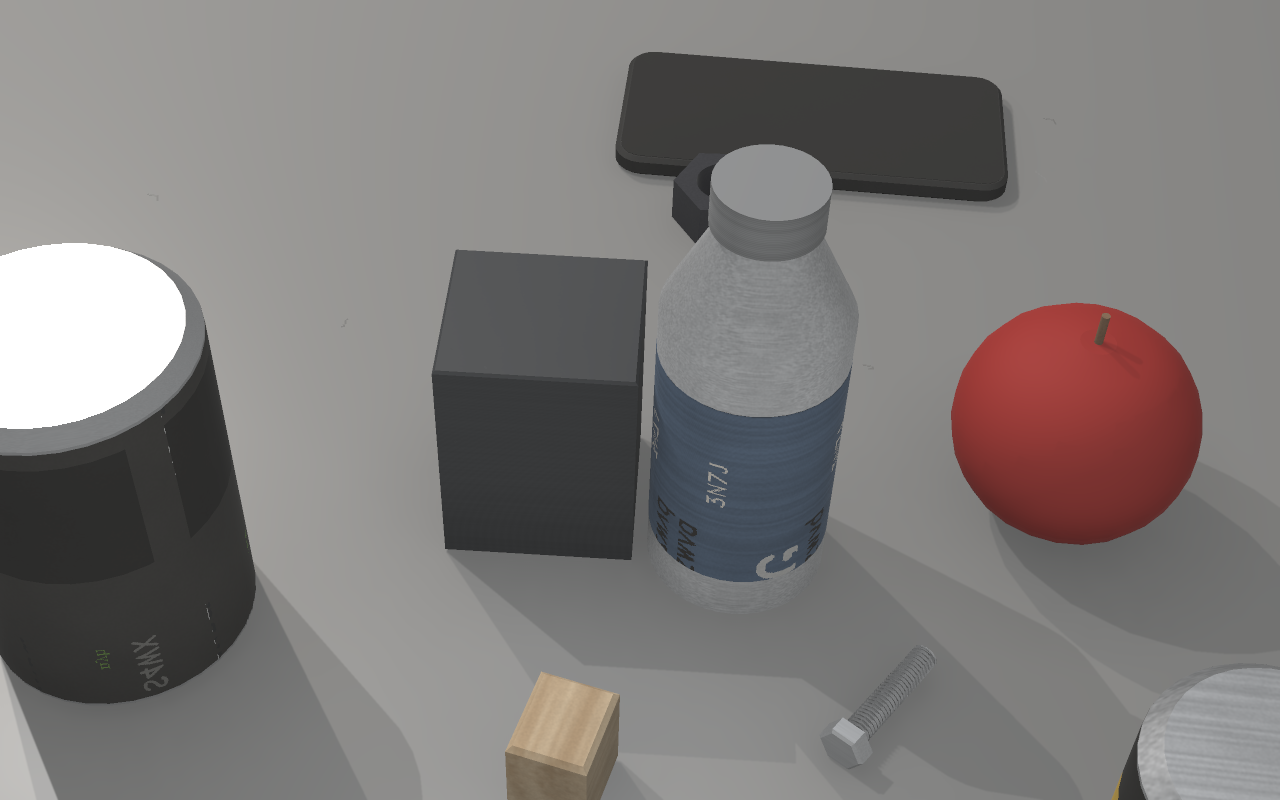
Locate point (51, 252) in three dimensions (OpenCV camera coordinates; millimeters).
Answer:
(-151, -38, 458)

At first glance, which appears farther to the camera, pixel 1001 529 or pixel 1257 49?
pixel 1257 49

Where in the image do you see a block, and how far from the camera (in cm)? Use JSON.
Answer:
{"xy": [563, 742], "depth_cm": 45.1}

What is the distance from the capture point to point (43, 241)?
627mm

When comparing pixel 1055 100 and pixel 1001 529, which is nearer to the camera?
pixel 1001 529

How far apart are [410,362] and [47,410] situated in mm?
183

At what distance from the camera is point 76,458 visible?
420mm

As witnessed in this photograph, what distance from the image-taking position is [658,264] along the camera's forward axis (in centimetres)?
62.8

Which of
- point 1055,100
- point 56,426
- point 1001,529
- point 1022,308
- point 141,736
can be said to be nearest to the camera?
point 56,426

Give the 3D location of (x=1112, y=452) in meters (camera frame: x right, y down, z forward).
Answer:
(0.132, 0.015, 0.497)

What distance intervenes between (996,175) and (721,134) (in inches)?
4.04

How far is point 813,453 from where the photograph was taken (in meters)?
0.48

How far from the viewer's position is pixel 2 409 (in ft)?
1.37

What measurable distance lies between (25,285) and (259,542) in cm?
11.9

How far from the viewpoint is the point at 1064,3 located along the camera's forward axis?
0.75 meters

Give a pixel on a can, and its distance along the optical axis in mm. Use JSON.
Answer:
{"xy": [113, 480], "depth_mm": 429}

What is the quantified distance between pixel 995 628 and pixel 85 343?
26.6 cm

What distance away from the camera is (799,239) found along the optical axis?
435mm

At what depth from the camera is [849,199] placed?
65.6 cm
